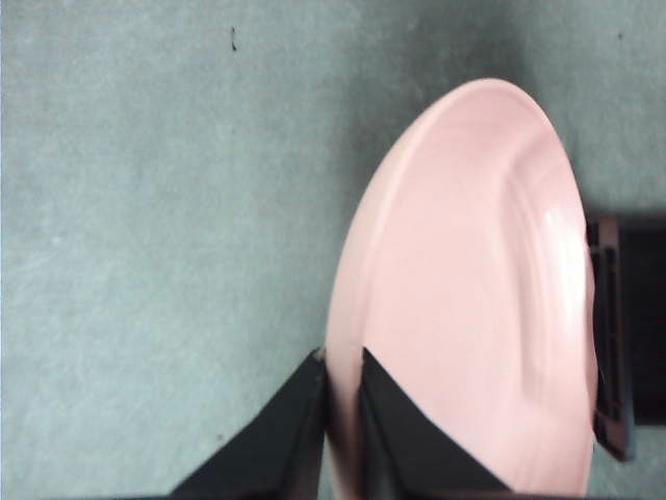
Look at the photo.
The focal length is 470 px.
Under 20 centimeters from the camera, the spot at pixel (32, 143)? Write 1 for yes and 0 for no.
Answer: 0
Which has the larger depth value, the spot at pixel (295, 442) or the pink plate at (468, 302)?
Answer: the pink plate at (468, 302)
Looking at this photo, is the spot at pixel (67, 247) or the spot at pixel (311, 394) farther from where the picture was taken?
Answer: the spot at pixel (67, 247)
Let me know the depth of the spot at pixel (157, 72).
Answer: about 31.0 centimeters
